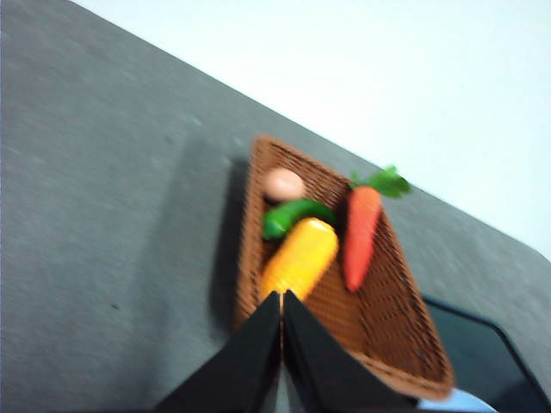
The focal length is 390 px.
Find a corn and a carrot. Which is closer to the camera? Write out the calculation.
Corn: at (300, 256), depth ~ 34.2 cm
Carrot: at (361, 235), depth ~ 45.2 cm
Comparison: 34.2 < 45.2
Closer to the camera: corn
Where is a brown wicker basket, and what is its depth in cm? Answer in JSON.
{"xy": [392, 330], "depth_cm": 37.0}
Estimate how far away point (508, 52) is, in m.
0.748
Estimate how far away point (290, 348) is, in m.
0.098
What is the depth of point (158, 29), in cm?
66.0
